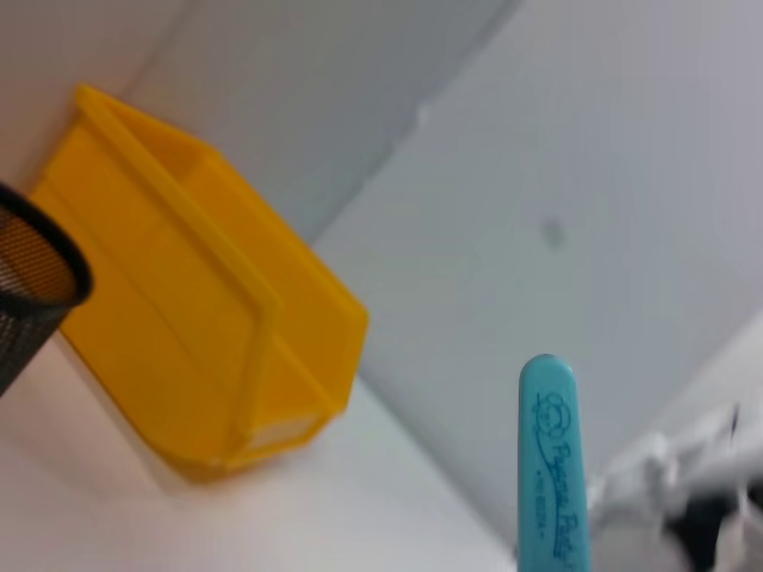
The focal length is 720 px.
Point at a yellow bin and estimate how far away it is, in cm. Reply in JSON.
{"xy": [218, 333], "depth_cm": 39.2}
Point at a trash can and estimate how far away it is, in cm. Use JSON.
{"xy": [45, 280], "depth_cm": 29.1}
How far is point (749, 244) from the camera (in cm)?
72.4
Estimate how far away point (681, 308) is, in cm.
74.2
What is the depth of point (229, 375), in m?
0.388
